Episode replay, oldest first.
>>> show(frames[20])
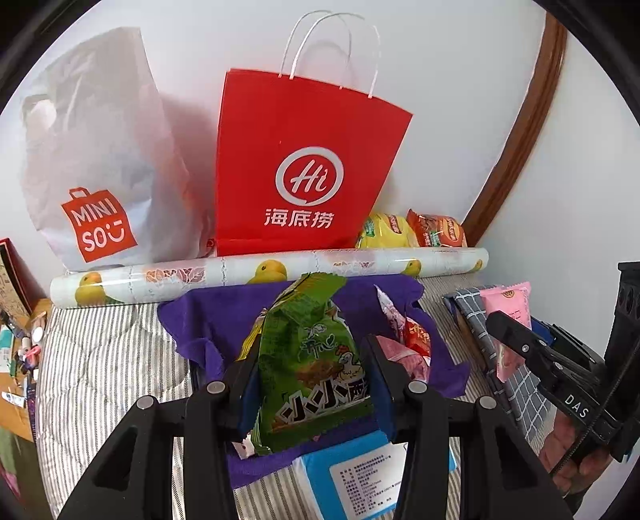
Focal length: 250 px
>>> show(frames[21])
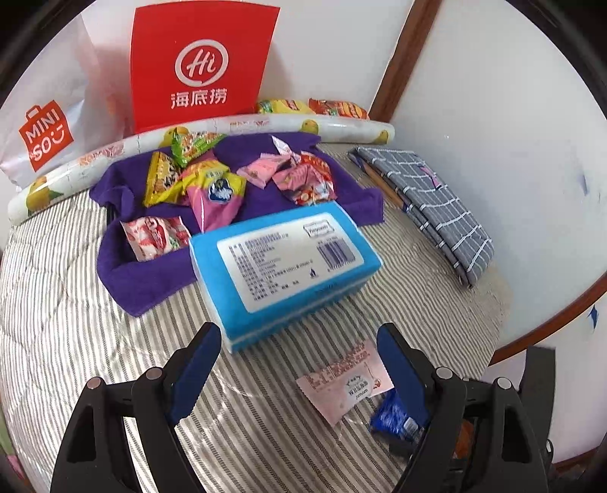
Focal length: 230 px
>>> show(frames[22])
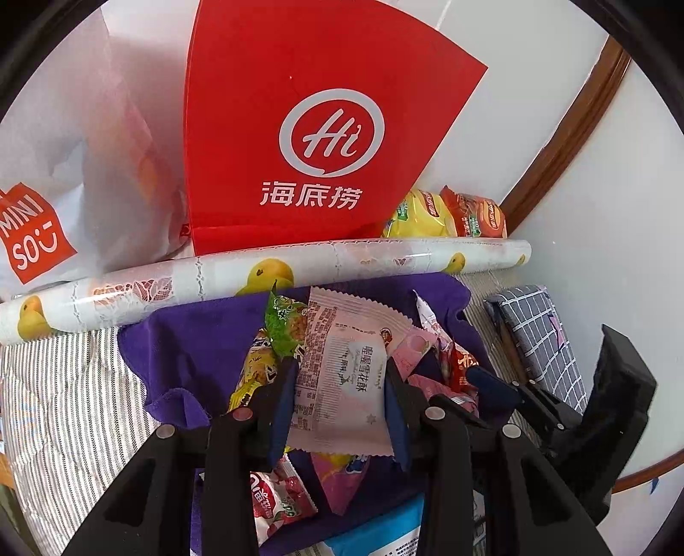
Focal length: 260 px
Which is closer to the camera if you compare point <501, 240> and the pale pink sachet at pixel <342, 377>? pale pink sachet at pixel <342, 377>
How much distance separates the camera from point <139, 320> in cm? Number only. 17.6
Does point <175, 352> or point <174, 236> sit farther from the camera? point <174, 236>
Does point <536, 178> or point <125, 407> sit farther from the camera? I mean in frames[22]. point <536, 178>
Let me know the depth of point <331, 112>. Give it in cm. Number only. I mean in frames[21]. 49.9
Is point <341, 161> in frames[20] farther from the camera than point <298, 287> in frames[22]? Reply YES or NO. YES
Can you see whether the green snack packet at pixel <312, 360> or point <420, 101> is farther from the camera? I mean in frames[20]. point <420, 101>
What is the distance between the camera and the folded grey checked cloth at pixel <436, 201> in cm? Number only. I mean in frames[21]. 41.5
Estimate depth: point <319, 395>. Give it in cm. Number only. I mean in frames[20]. 9.5
